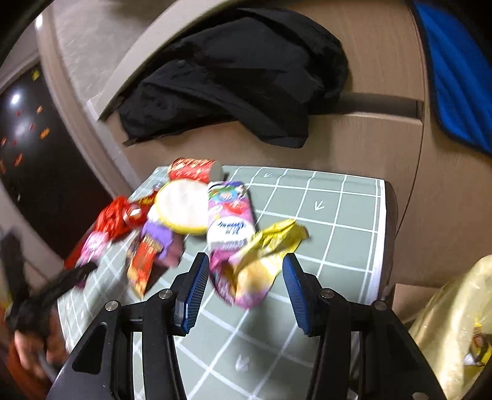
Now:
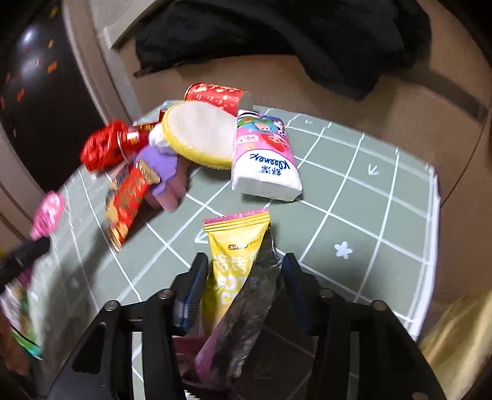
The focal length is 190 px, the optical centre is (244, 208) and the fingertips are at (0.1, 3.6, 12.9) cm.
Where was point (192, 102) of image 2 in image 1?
[174, 182]
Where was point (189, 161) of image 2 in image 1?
[179, 233]
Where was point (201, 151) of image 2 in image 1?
[185, 224]
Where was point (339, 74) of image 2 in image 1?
[280, 130]
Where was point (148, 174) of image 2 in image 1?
[154, 245]
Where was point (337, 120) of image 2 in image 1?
[292, 165]
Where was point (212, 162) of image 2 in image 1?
[194, 230]
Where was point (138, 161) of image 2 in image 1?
[144, 235]
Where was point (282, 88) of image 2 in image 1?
[244, 147]
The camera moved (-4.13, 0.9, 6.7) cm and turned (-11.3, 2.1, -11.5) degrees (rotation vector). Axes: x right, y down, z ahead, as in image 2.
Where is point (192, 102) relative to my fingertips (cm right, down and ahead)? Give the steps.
Same point in image 1: (174, 182)
Lens distortion: too large to triangulate
Depth: about 18.4 cm
Right of the camera: about -5.9 cm
Down from the camera: about -11.9 cm
Offset = (right, down, depth) - fingertips = (-5.9, -11.9, 18.4) - (0.1, 3.6, 12.9) = (-6.0, -15.5, 5.5) cm
Between the fingers? no
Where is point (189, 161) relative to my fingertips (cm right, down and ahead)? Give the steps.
Same point in image 1: (179, 233)
Lens distortion: too large to triangulate
Depth: about 20.0 cm
Right of the camera: about -6.1 cm
Down from the camera: about -5.2 cm
Offset = (right, down, depth) - fingertips = (-6.1, -5.2, 20.0) - (0.1, 3.6, 12.9) = (-6.2, -8.8, 7.1) cm
Between the fingers? no
